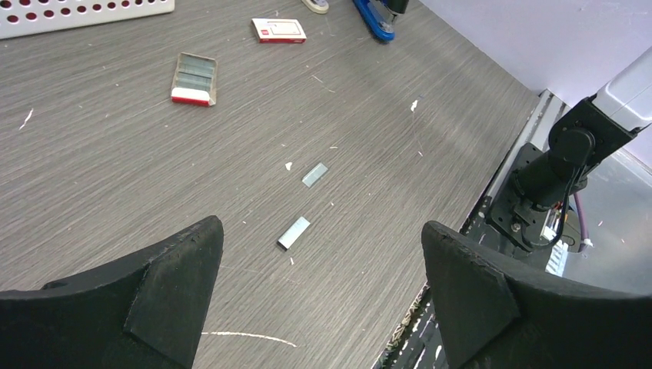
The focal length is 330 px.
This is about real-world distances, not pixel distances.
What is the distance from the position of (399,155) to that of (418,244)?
0.393 ft

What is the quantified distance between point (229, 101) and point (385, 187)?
207mm

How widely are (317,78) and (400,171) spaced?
0.17 m

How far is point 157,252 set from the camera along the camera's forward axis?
0.10m

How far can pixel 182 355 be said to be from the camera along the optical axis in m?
0.11

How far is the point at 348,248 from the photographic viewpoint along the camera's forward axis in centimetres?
33.6

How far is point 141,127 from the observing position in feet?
1.07

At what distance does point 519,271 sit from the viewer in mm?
84

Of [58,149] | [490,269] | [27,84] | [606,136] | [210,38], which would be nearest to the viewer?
[490,269]

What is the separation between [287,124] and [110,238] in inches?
8.42

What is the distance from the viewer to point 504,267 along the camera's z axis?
8.7 cm

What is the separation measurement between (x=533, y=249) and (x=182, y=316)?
1.411 feet

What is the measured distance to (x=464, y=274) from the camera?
0.334 ft

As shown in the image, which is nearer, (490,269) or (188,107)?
(490,269)

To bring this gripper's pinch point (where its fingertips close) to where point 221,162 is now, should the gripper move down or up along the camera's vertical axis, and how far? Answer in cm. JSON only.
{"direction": "up", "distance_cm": 4.2}

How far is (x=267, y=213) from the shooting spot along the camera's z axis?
32.6 centimetres

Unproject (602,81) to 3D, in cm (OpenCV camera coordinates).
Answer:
(50.4, -19.1, 59.9)

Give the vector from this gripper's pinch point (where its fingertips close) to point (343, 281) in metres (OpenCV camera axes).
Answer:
(0.019, 0.073, 0.167)

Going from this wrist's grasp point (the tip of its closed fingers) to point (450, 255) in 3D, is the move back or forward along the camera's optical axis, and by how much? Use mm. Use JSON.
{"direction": "back", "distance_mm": 37}

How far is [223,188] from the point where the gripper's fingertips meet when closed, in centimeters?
20.1

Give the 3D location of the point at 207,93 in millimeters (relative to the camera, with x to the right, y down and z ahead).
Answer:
(-128, -101, 358)

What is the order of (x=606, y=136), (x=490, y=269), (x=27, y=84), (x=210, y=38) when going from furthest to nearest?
(x=210, y=38)
(x=606, y=136)
(x=27, y=84)
(x=490, y=269)

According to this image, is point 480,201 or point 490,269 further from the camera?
point 480,201

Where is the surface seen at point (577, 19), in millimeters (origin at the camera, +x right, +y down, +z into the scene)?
(437, -289, 569)

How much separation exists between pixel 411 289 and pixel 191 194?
0.24 meters

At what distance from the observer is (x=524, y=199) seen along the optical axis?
44.2 centimetres
